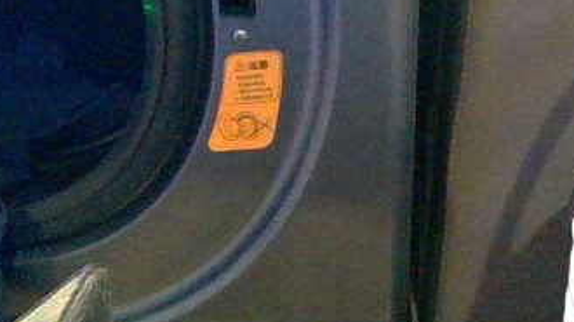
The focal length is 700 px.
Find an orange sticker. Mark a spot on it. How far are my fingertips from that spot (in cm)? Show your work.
Where the fingertips would meet: pixel (376, 275), depth: about 10.0 cm
Orange sticker: pixel (249, 89), depth: about 36.8 cm
Forward = object depth - fingertip depth = 36.8 - 10.0 = 26.8 cm
Right of the fingertips: about -4.6 cm
Down from the fingertips: about -3.8 cm
Straight-line distance = sqrt(forward^2 + right^2 + down^2) = sqrt(26.8^2 + (-4.6)^2 + (-3.8)^2) = 27.5 cm
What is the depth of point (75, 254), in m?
0.450
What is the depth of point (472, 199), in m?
0.413
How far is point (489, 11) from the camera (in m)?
0.353
